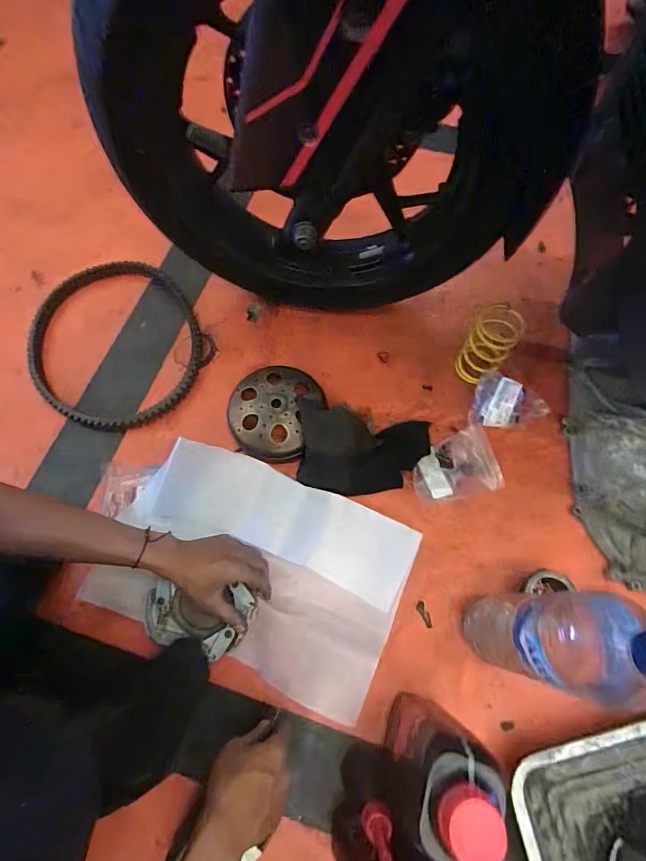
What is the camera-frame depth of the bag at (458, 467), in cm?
62.4
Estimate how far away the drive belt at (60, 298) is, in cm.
73.7
